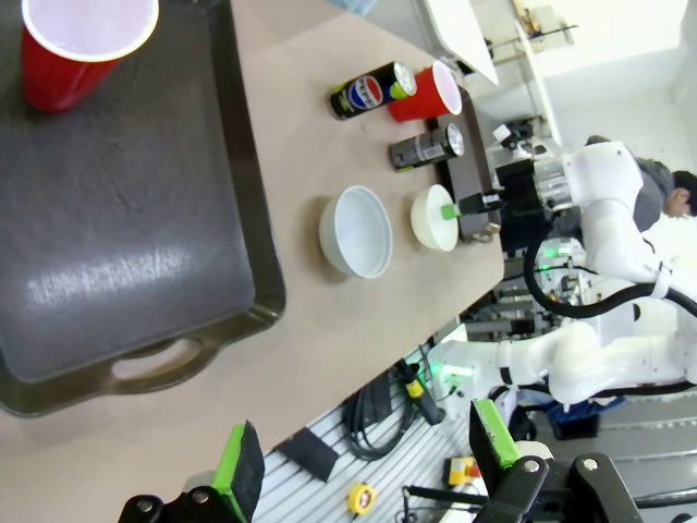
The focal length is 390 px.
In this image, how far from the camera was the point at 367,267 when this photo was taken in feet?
1.671

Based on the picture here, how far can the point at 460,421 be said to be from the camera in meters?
1.006

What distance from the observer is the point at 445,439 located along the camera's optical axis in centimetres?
95.4

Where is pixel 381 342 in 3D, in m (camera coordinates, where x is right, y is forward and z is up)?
(0.061, 0.567, -0.106)

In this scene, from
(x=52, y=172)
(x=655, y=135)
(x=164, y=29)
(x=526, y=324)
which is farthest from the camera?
(x=655, y=135)

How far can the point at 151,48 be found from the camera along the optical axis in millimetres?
326

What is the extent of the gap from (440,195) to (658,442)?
2.753 meters

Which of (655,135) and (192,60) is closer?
(192,60)

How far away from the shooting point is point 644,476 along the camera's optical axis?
1823 mm

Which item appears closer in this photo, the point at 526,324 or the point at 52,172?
the point at 52,172

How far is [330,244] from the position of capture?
0.458m

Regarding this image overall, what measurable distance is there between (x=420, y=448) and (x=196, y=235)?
0.761 m

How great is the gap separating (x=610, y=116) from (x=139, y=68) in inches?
171.49

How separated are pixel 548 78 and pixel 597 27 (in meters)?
0.774

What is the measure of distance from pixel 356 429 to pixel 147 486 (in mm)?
467

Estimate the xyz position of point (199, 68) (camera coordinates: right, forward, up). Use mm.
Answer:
(-153, 373, 219)

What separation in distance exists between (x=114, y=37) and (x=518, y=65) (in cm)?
403.0

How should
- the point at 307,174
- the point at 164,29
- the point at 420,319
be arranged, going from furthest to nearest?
1. the point at 420,319
2. the point at 307,174
3. the point at 164,29

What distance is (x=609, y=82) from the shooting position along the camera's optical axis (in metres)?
2.868

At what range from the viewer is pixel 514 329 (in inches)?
86.20

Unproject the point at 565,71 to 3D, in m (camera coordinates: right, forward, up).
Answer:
(2.096, 2.926, 1.844)

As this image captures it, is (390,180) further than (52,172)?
Yes

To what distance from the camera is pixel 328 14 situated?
55.3 cm
